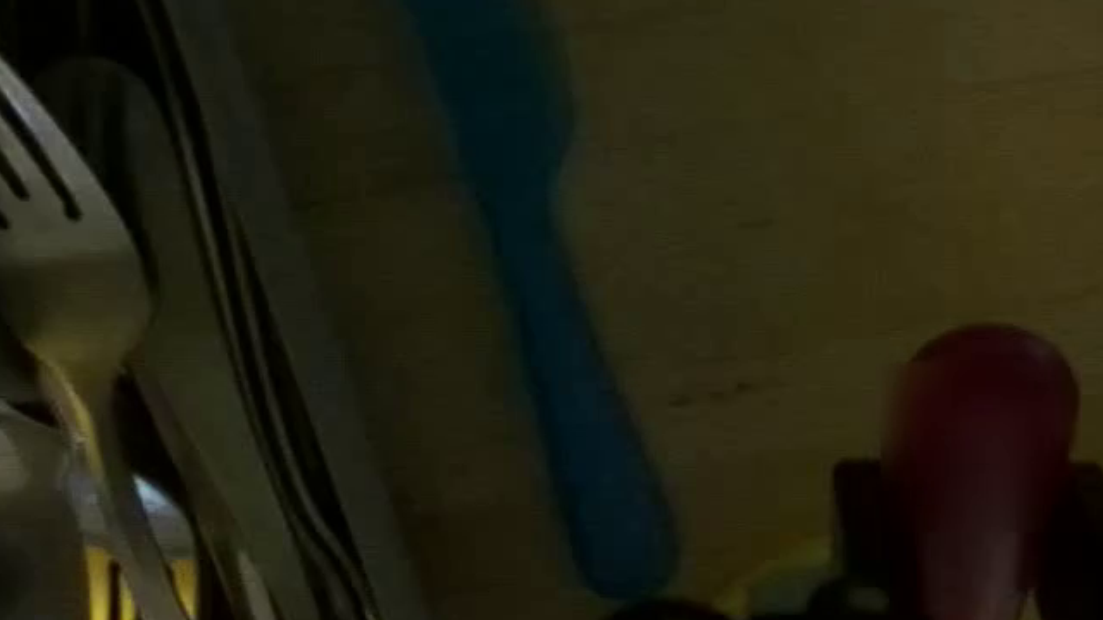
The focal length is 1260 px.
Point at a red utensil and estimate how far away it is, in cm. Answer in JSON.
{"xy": [988, 383], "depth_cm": 15.4}
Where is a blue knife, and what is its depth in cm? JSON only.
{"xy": [500, 114], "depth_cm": 23.2}
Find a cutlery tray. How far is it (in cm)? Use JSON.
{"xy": [293, 290], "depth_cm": 20.2}
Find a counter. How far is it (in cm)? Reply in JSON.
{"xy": [829, 135], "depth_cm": 23.9}
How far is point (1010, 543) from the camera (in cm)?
15.5
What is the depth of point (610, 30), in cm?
22.7
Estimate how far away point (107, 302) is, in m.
0.210
